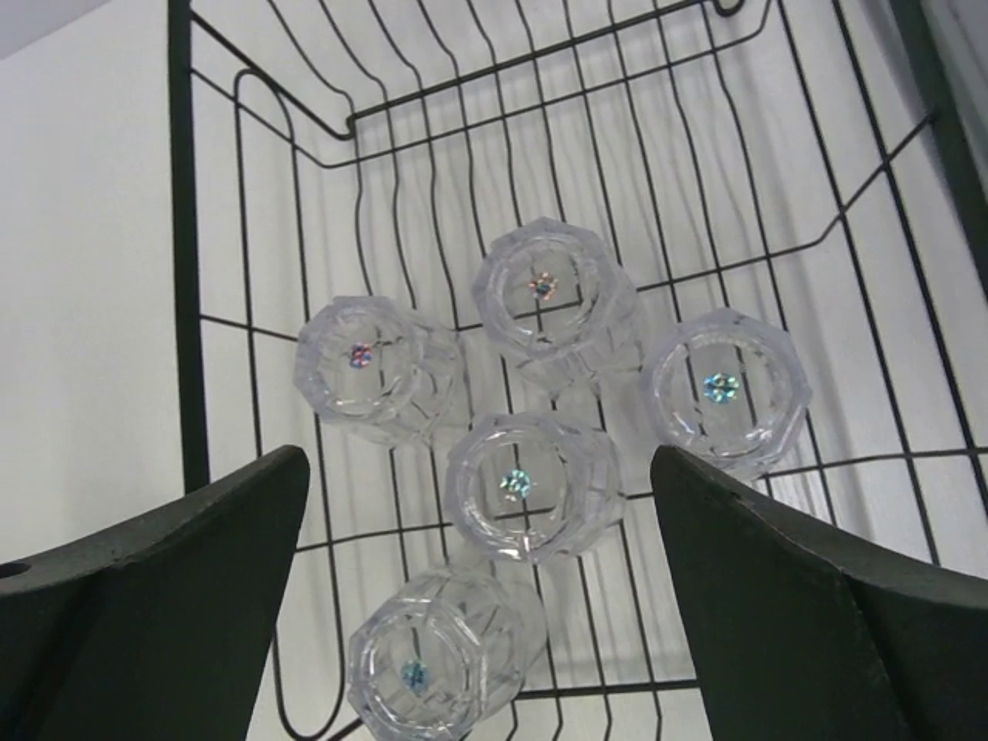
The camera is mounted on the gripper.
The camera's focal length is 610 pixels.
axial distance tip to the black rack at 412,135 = 324 mm
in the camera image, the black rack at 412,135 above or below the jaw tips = above
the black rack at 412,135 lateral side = left
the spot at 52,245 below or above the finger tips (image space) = above
